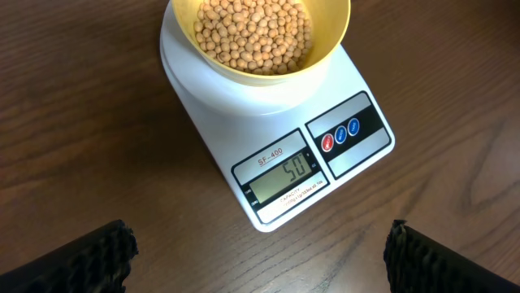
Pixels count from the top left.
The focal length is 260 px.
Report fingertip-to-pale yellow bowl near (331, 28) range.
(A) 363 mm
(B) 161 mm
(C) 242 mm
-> B
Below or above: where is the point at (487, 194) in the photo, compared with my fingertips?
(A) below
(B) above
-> B
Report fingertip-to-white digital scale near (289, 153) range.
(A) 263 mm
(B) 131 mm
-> B
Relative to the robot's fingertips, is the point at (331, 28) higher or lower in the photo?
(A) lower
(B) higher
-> B
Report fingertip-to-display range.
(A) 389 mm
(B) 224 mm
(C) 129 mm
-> C
